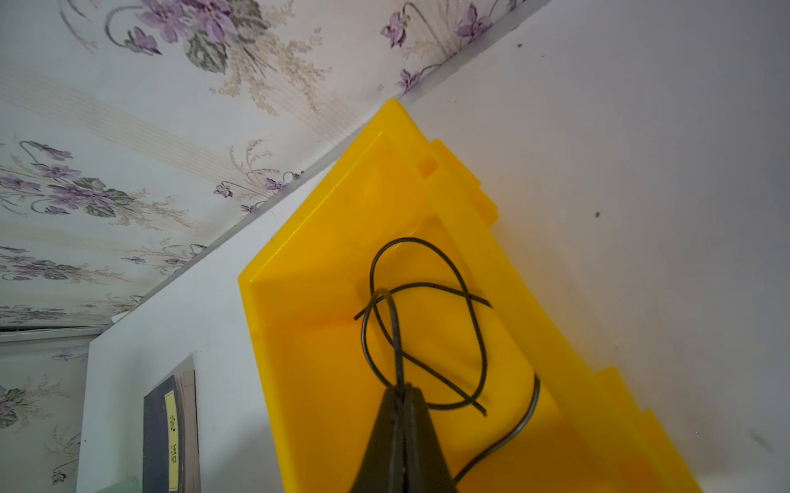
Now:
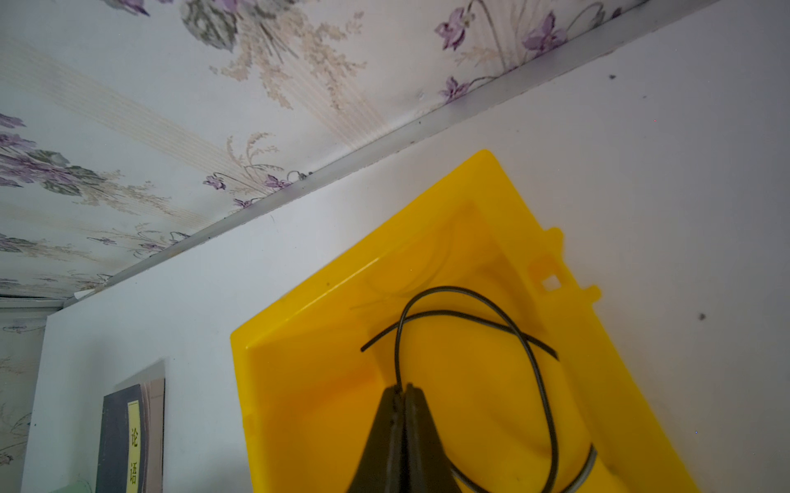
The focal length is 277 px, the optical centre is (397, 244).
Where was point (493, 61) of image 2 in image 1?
[435, 50]
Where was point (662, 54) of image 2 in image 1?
[554, 21]
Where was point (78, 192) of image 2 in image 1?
[113, 214]
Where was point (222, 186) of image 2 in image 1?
[230, 194]
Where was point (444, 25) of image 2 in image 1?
[387, 27]
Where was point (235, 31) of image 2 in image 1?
[225, 57]
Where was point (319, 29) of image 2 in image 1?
[289, 45]
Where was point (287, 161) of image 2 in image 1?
[281, 163]
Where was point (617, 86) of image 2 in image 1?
[524, 52]
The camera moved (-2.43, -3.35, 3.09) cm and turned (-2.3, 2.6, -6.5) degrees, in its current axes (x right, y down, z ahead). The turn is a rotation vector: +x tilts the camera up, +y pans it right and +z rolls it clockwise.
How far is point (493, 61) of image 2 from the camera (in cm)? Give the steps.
Same point in image 1: (435, 50)
Lens distortion: small, but non-square pixels can throw off triangulation
Depth ≈ 16.8 cm
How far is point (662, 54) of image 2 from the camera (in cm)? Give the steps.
Same point in image 1: (554, 21)
Lens distortion: small, but non-square pixels can throw off triangulation
Depth ≈ 12.2 cm
